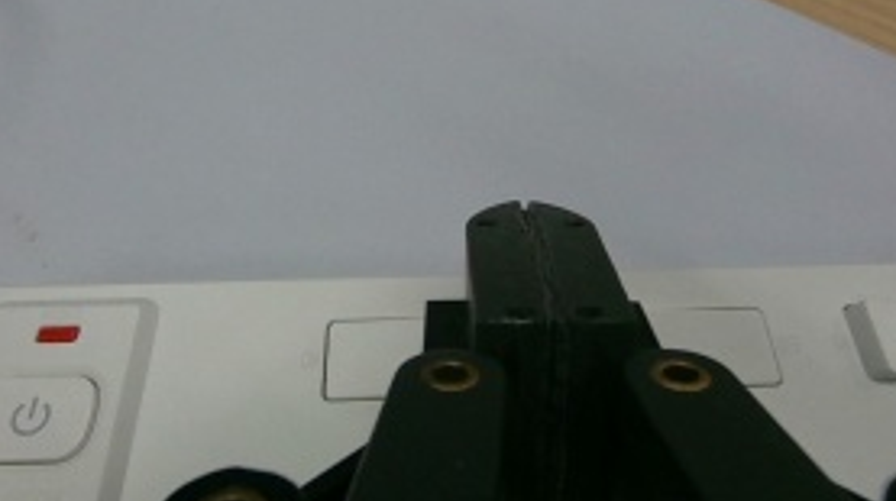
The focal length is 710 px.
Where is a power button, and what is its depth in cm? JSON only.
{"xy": [33, 412], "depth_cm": 10.7}
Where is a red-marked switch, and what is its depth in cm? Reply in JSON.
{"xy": [53, 334], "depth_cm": 11.4}
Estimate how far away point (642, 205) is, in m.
0.162
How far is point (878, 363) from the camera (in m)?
0.113
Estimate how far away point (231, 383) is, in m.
0.110
